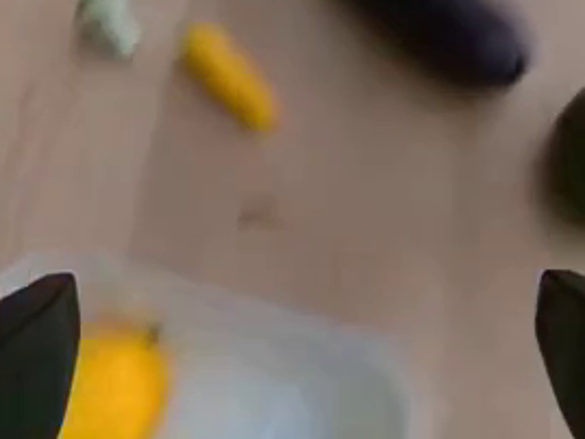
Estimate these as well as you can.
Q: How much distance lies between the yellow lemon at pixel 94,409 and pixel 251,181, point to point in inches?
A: 5 inches
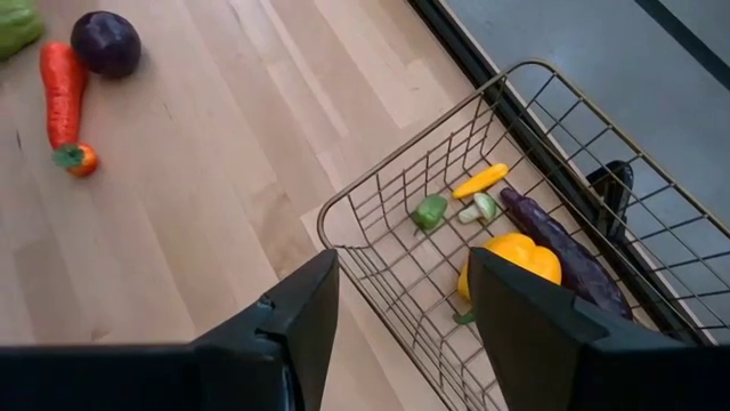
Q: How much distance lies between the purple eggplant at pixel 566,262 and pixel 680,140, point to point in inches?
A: 52 inches
